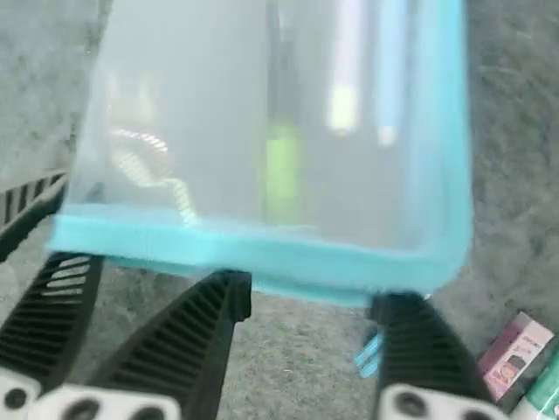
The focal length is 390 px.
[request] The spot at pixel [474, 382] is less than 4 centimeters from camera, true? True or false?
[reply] False.
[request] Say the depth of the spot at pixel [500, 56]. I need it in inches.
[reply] About 8.3 inches.
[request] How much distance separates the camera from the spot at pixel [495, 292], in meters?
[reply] The camera is 0.241 meters from the spot at pixel [495, 292].
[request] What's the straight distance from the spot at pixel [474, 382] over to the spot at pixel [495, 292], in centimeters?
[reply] Best guess: 18.3 centimeters.
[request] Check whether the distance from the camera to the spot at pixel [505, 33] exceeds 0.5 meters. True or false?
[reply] False.
